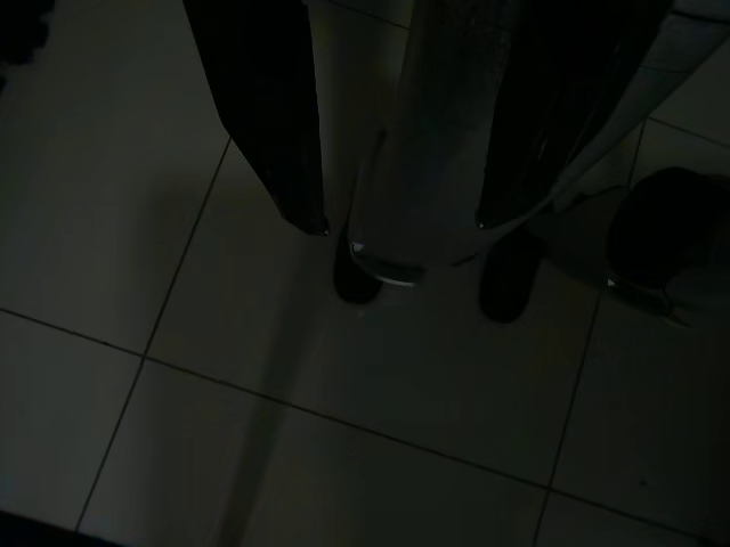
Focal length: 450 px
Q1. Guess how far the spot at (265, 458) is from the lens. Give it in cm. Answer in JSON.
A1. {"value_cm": 63.2}

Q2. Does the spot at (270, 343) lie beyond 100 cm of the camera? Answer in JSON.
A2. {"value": false}

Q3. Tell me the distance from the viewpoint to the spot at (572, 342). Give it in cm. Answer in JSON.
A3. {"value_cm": 66.3}

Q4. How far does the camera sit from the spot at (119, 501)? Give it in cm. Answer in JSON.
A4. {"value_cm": 61.4}

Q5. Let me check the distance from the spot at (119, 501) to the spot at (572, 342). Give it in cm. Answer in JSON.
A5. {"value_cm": 67.3}

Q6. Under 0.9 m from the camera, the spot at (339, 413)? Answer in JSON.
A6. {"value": true}

